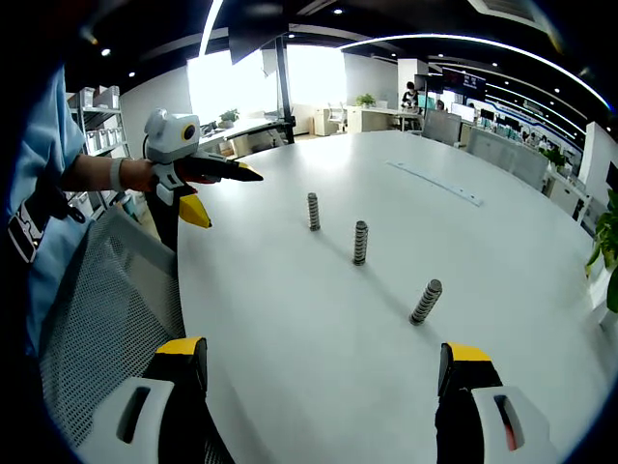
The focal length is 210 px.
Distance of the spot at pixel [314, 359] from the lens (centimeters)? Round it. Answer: ~17 cm.
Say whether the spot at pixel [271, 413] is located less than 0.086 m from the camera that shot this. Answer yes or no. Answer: No.
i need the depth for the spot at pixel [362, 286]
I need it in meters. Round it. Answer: ~0.23 m.
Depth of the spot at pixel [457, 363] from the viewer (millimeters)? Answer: ~68 mm.
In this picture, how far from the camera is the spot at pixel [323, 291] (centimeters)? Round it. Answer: ~23 cm.
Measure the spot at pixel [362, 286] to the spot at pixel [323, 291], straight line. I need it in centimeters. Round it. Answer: ~5 cm.
